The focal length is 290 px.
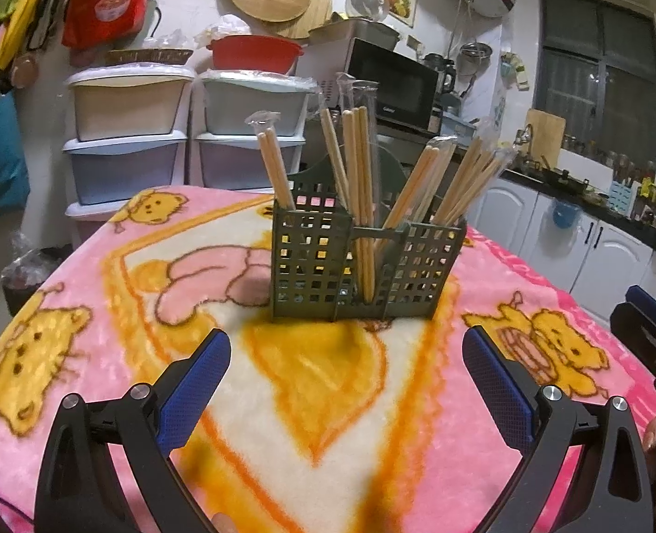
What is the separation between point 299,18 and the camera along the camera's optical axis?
2.695 feet

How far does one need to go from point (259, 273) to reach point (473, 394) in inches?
10.10

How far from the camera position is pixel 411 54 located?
1.274 meters

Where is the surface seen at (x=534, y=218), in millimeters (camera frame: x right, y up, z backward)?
(1175, 267, -1305)

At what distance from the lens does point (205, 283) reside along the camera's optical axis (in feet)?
0.952

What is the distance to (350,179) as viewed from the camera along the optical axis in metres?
0.213

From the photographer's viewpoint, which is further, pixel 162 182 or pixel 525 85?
pixel 525 85

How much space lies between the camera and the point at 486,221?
1551mm

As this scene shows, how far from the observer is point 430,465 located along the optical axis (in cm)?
14.2

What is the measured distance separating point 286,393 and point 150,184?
675mm

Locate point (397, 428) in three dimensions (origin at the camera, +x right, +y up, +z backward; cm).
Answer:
(4.7, -11.2, -17.0)

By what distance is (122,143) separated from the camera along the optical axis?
487 millimetres

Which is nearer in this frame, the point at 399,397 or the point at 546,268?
the point at 399,397

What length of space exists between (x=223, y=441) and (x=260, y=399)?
4.3cm

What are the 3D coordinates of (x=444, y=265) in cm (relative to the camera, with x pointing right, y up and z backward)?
(11.3, 0.0, -26.3)

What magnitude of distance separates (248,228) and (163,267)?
0.166 meters

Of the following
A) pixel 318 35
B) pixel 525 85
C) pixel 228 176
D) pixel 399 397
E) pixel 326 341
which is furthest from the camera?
pixel 525 85

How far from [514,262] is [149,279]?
60.3 cm

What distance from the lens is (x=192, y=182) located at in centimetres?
70.4

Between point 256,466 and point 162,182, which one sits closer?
point 256,466

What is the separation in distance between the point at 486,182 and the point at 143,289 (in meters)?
0.362

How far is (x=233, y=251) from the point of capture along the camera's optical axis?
0.365 m

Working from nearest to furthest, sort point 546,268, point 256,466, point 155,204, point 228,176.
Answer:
1. point 256,466
2. point 155,204
3. point 228,176
4. point 546,268
